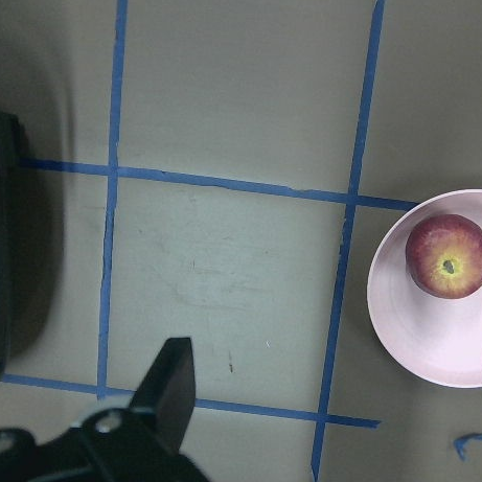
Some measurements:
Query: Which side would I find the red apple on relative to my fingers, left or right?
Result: Confirmed: right.
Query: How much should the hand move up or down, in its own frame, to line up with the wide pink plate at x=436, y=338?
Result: Move the gripper 0.142 meters down.
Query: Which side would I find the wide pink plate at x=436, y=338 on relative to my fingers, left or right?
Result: Confirmed: right.
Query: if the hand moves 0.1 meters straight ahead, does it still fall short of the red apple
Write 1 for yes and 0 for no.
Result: 1
